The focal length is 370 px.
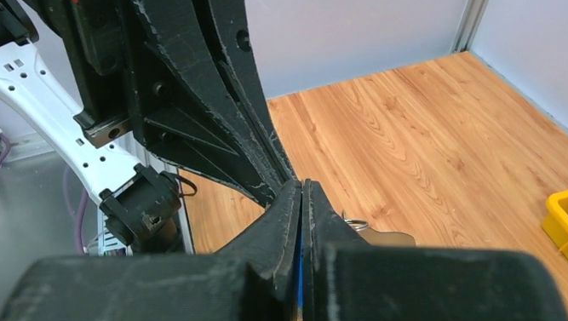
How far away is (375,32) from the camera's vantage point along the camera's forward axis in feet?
2.578

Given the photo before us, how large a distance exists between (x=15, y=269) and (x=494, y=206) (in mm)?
719

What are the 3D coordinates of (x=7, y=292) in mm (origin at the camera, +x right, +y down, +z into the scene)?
(-371, 177, 513)

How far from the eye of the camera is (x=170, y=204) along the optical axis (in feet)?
1.480

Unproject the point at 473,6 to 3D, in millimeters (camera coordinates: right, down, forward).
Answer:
(435, -354, 799)

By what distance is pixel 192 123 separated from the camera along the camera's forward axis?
6.63 inches

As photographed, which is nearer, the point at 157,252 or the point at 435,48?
the point at 157,252

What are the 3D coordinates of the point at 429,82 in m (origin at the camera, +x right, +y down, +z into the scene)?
(0.319, -0.171, 0.776)

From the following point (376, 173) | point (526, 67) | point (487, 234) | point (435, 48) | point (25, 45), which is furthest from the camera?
point (435, 48)

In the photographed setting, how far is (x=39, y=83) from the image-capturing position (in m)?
0.412

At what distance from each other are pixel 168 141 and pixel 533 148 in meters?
0.691

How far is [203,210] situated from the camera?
23.11 inches

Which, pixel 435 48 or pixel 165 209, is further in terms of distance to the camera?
pixel 435 48

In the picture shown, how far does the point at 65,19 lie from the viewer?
131mm

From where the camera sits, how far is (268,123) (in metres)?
0.161

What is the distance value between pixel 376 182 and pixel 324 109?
0.655 feet

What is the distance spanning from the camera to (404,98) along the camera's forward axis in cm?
74.3

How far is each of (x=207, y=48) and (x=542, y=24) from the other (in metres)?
0.787

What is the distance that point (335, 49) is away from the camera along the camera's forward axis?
786mm

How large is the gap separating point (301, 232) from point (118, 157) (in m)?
0.394

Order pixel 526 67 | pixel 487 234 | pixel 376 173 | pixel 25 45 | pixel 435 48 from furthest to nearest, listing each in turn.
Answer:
1. pixel 435 48
2. pixel 526 67
3. pixel 376 173
4. pixel 487 234
5. pixel 25 45

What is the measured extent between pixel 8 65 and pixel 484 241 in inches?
25.69
